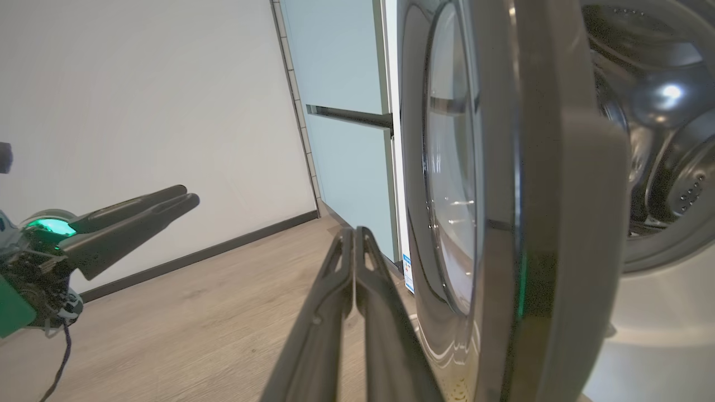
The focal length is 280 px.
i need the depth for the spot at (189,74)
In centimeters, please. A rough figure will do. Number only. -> 93
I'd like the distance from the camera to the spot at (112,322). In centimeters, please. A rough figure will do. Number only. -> 81
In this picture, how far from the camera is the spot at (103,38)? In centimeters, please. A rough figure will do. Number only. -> 79
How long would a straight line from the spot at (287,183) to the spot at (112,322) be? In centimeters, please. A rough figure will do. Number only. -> 76
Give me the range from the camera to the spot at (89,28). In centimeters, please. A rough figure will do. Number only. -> 77
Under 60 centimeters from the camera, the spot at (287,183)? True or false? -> False
